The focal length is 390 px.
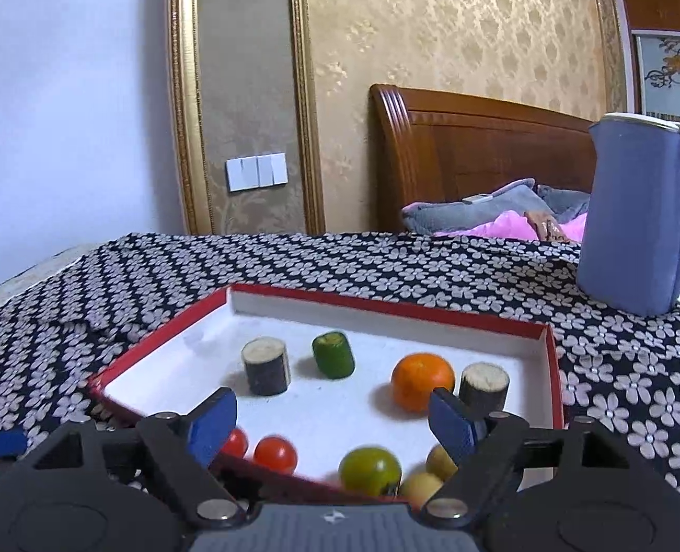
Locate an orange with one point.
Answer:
[423,382]

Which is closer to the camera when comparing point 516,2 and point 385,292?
point 385,292

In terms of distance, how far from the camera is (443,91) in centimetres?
134.4

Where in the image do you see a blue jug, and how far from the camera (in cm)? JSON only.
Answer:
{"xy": [650, 214], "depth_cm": 33.3}

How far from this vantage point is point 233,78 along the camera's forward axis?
3.130 feet

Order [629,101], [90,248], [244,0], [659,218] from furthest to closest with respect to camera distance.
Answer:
[629,101] → [244,0] → [90,248] → [659,218]

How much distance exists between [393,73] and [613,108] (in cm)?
186.7

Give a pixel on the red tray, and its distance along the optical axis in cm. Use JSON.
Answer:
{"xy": [389, 308], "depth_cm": 33.9}

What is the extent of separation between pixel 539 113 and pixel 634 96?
1734 mm

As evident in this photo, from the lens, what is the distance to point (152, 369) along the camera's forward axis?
301mm

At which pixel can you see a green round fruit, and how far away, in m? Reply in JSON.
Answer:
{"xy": [371, 470], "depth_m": 0.179}

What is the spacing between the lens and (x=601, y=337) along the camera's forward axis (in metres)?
0.322

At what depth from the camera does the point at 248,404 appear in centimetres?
27.4

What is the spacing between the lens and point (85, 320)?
388 millimetres

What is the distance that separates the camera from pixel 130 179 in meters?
0.960

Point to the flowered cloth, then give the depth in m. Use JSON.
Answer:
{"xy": [154, 288], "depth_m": 0.514}

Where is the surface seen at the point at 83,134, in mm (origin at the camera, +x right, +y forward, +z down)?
(-691, 845, -398)

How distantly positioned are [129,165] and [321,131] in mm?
583

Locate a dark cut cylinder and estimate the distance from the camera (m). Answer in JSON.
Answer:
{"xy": [266, 367], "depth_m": 0.270}

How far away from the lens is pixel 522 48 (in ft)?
4.905

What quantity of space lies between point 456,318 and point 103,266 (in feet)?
2.044

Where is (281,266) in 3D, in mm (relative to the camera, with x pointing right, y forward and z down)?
(-83, 551, -14)

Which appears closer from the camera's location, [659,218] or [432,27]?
[659,218]
